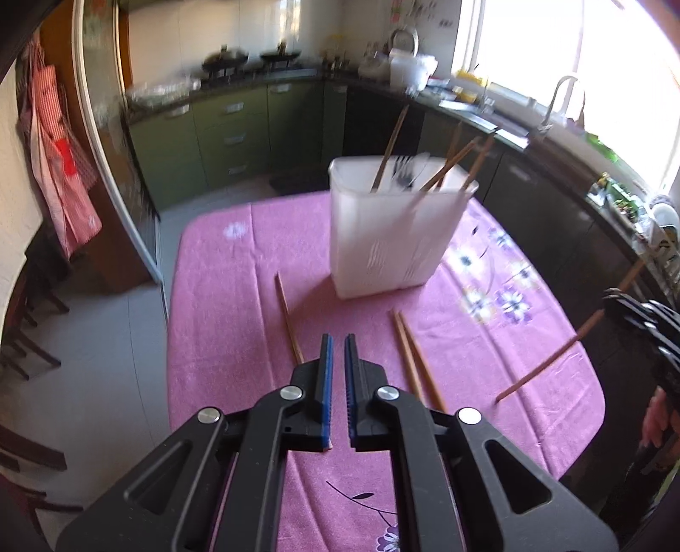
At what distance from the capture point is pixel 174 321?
0.946ft

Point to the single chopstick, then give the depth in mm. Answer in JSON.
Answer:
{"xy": [287, 320], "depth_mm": 302}

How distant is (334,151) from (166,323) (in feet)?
4.926

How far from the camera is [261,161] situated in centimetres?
163.5

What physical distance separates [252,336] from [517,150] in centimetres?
94.2

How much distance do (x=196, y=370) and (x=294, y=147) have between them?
1.777 meters

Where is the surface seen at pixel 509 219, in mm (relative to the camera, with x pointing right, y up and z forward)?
(644, 221, 804)

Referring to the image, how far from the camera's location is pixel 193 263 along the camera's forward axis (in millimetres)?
350

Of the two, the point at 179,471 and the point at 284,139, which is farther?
the point at 284,139

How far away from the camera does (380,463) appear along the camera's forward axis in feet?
0.674

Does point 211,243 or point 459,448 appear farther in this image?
point 211,243

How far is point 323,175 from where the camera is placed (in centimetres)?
185.4

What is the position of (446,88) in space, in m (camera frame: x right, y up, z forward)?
(0.592, 1.033, 1.044)

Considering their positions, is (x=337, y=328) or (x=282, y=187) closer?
(x=337, y=328)

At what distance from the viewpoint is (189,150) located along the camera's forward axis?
1.283 metres

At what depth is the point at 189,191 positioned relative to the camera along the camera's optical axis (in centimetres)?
149.6

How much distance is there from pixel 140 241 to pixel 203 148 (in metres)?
0.746

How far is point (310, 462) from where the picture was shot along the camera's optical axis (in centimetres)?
20.4

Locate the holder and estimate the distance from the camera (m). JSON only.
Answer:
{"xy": [391, 238], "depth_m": 0.253}
